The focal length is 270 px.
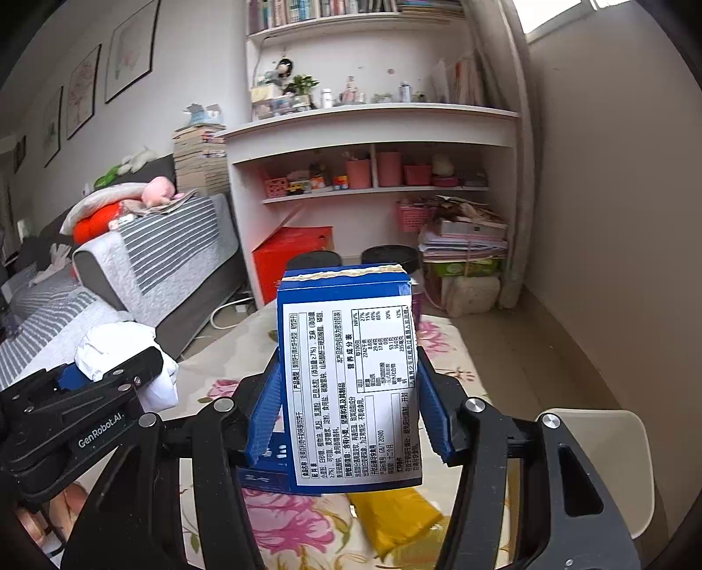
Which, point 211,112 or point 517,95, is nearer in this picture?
point 517,95

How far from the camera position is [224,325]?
1.04 m

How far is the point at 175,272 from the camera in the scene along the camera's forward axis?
2.628 feet

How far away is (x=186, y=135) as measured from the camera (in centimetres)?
87.0

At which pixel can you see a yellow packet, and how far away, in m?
(395, 513), 0.184 m

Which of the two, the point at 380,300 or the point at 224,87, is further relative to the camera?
the point at 224,87

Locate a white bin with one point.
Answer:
(614, 465)

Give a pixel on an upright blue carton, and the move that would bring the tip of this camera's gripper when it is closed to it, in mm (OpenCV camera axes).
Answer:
[351, 382], offset (-1, 1, -28)

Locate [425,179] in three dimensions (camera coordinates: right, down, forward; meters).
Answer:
(0.305, -0.443, 1.030)

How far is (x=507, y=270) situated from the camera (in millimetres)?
878

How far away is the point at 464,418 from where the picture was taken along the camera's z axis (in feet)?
0.23

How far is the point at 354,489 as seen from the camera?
0.287 ft

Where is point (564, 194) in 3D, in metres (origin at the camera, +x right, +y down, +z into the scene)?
(0.686, -0.299, 0.633)

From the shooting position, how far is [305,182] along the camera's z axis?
1078mm

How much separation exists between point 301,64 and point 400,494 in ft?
4.84

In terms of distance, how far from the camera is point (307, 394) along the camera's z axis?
0.10 metres

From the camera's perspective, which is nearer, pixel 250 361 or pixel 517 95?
pixel 250 361

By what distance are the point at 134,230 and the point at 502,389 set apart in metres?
1.17

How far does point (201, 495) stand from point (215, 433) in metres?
0.02
